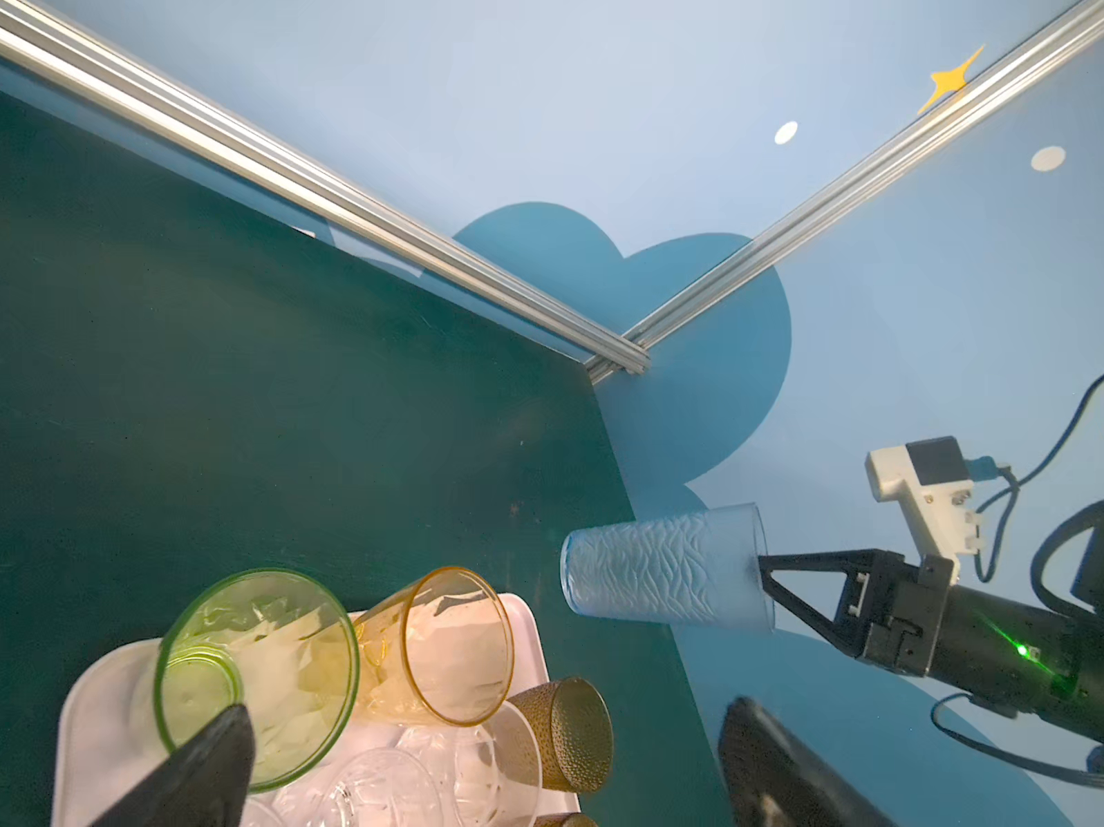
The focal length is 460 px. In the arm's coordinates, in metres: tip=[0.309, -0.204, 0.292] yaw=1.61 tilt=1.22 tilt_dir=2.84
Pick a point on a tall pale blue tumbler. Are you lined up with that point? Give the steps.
Tall pale blue tumbler: at (674, 569)
Spot straight below the gripper: (158, 762)
Gap right in the image: about 0.254 m
Gap up in the image: about 0.113 m
Image right, in the arm's axes = (cos(yaw), sin(yaw)) = (cos(1.61), sin(1.61)) = (-0.039, 0.999)
Image up, in the arm's axes = (-sin(yaw), cos(yaw)) = (-0.999, -0.039)
Move = gap right * image right + gap up * image up = 0.254 * (-0.039, 0.999) + 0.113 * (-0.999, -0.039) = (-0.123, 0.249) m
New position = tip + move = (0.309, -0.204) + (-0.123, 0.249) = (0.186, 0.045) m
Length of the move = sqrt((-0.123)^2 + 0.249^2) = 0.278 m
Lined up (within 0.02 m)? 0.278 >= 0.02, so no
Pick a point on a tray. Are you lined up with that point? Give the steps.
Tray: at (107, 753)
Spot straight below the gripper: (158, 762)
Gap right in the image: about -0.026 m
Gap up in the image: about 0.003 m
Image right, in the arm's axes = (cos(yaw), sin(yaw)) = (cos(1.61), sin(1.61)) = (-0.039, 0.999)
Image up, in the arm's axes = (-sin(yaw), cos(yaw)) = (-0.999, -0.039)
Move = gap right * image right + gap up * image up = -0.026 * (-0.039, 0.999) + 0.003 * (-0.999, -0.039) = (-0.002, -0.026) m
New position = tip + move = (0.309, -0.204) + (-0.002, -0.026) = (0.307, -0.230) m
Length of the move = sqrt((-0.002)^2 + (-0.026)^2) = 0.026 m
Lined up (within 0.02 m)? 0.026 >= 0.02, so no
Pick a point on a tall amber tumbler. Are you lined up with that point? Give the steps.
Tall amber tumbler: at (435, 635)
Spot straight below the gripper: (158, 762)
Gap right in the image: about 0.104 m
Gap up in the image: about 0.061 m
Image right, in the arm's axes = (cos(yaw), sin(yaw)) = (cos(1.61), sin(1.61)) = (-0.039, 0.999)
Image up, in the arm's axes = (-sin(yaw), cos(yaw)) = (-0.999, -0.039)
Move = gap right * image right + gap up * image up = 0.104 * (-0.039, 0.999) + 0.061 * (-0.999, -0.039) = (-0.065, 0.102) m
New position = tip + move = (0.309, -0.204) + (-0.065, 0.102) = (0.244, -0.102) m
Length of the move = sqrt((-0.065)^2 + 0.102^2) = 0.121 m
Lined up (within 0.02 m)? 0.121 >= 0.02, so no
